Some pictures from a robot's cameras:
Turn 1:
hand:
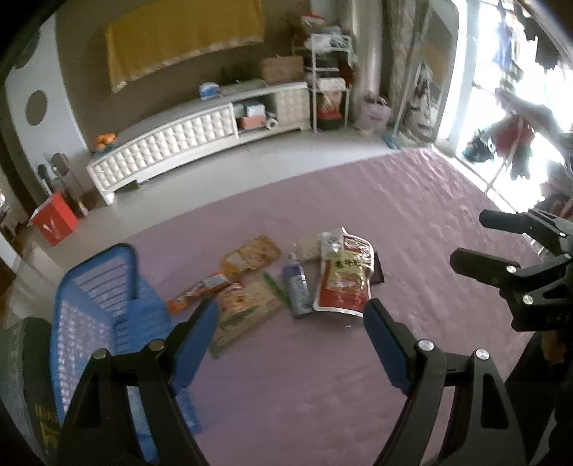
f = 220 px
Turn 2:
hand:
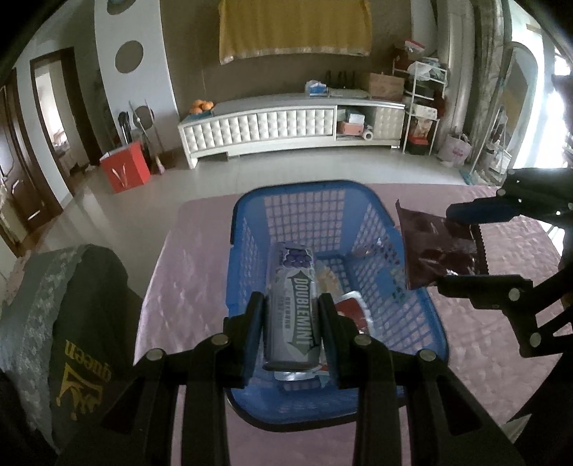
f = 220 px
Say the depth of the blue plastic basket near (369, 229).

The camera is 268 millimetres from the blue plastic basket near (369, 229).

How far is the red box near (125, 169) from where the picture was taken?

1299 millimetres from the camera.

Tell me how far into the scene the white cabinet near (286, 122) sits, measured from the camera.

Somewhere near 1367 millimetres.

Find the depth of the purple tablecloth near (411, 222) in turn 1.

The purple tablecloth near (411, 222) in turn 1 sits about 375 millimetres away.

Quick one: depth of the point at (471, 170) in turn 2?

1320 millimetres from the camera.

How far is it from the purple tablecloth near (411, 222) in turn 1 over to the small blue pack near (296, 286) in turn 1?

My estimate is 258 millimetres.

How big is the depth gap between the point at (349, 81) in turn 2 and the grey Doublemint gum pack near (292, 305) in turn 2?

Depth difference is 1293 millimetres.

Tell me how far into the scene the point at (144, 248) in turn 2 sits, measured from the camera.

Looks like 1023 millimetres.

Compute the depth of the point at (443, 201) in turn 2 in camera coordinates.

I'd estimate 441 millimetres.

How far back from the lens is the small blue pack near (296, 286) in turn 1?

Around 293 millimetres.

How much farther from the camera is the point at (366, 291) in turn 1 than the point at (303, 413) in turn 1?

It's 74 millimetres farther away.

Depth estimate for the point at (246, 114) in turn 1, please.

The point at (246, 114) in turn 1 sits about 1341 millimetres away.

